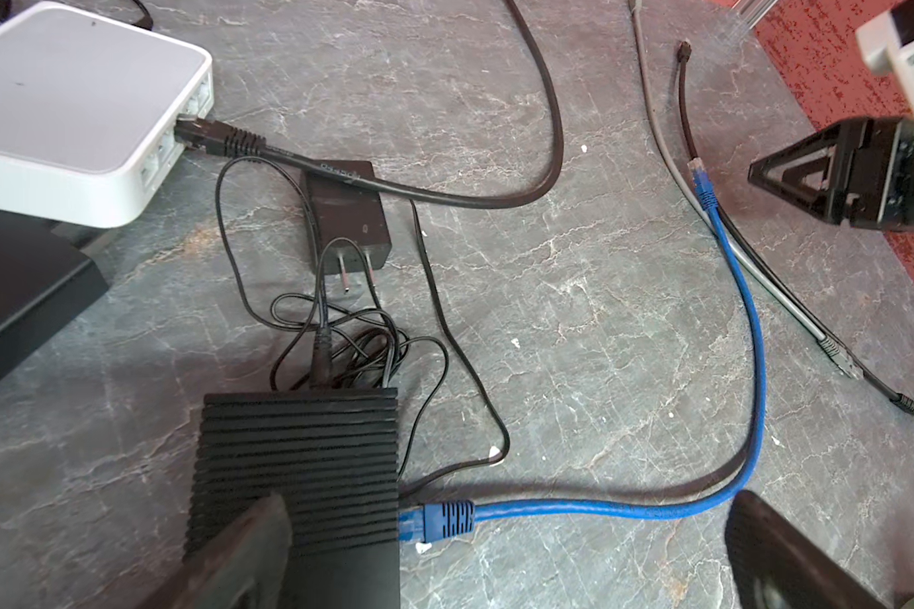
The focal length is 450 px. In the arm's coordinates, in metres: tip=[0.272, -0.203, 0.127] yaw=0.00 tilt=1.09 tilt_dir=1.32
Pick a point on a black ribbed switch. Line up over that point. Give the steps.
Black ribbed switch: pixel (295, 461)
Where the gripper would land: (397, 542)
Offset right in the image ≈ -0.040 m
Offset up in the image ≈ 0.023 m
Image right, in the arm's axes = (cos(yaw), sin(yaw)) = (cos(0.00), sin(0.00)) = (1.000, 0.000)
Image up, in the arm's axes = (-sin(yaw), cos(yaw)) = (0.000, 1.000)
Move = offset right × image right + offset up × image up = -0.040 × (1.000, 0.000) + 0.023 × (0.000, 1.000) = (-0.040, 0.023) m
New position = tip + move = (0.272, -0.203) + (-0.040, 0.023) = (0.232, -0.180) m
Length of the move = √((-0.040)² + 0.023²) = 0.046 m
Already lined up (within 0.02 m)? 0.046 ≥ 0.02, so no
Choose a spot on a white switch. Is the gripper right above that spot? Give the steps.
White switch: pixel (40, 104)
Where the gripper would land: (397, 542)
Offset right in the image ≈ -0.152 m
Offset up in the image ≈ 0.130 m
Image right, in the arm's axes = (cos(yaw), sin(yaw)) = (cos(0.00), sin(0.00)) = (1.000, 0.000)
Image up, in the arm's axes = (-sin(yaw), cos(yaw)) = (0.000, 1.000)
Move = offset right × image right + offset up × image up = -0.152 × (1.000, 0.000) + 0.130 × (0.000, 1.000) = (-0.152, 0.130) m
New position = tip + move = (0.272, -0.203) + (-0.152, 0.130) = (0.120, -0.073) m
Length of the move = √((-0.152)² + 0.130²) = 0.200 m
Lined up (within 0.02 m)? 0.200 ≥ 0.02, so no
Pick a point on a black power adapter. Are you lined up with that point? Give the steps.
Black power adapter: pixel (346, 215)
Where the gripper would land: (397, 542)
Offset right in the image ≈ -0.040 m
Offset up in the image ≈ 0.130 m
Image right, in the arm's axes = (cos(yaw), sin(yaw)) = (cos(0.00), sin(0.00)) = (1.000, 0.000)
Image up, in the arm's axes = (-sin(yaw), cos(yaw)) = (0.000, 1.000)
Move = offset right × image right + offset up × image up = -0.040 × (1.000, 0.000) + 0.130 × (0.000, 1.000) = (-0.040, 0.130) m
New position = tip + move = (0.272, -0.203) + (-0.040, 0.130) = (0.232, -0.073) m
Length of the move = √((-0.040)² + 0.130²) = 0.136 m
Lined up (within 0.02 m)? 0.136 ≥ 0.02, so no
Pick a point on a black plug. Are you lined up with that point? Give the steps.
Black plug: pixel (212, 135)
Where the gripper would land: (397, 542)
Offset right in the image ≈ -0.102 m
Offset up in the image ≈ 0.147 m
Image right, in the arm's axes = (cos(yaw), sin(yaw)) = (cos(0.00), sin(0.00)) = (1.000, 0.000)
Image up, in the arm's axes = (-sin(yaw), cos(yaw)) = (0.000, 1.000)
Move = offset right × image right + offset up × image up = -0.102 × (1.000, 0.000) + 0.147 × (0.000, 1.000) = (-0.102, 0.147) m
New position = tip + move = (0.272, -0.203) + (-0.102, 0.147) = (0.170, -0.056) m
Length of the move = √((-0.102)² + 0.147²) = 0.179 m
Lined up (within 0.02 m)? 0.179 ≥ 0.02, so no
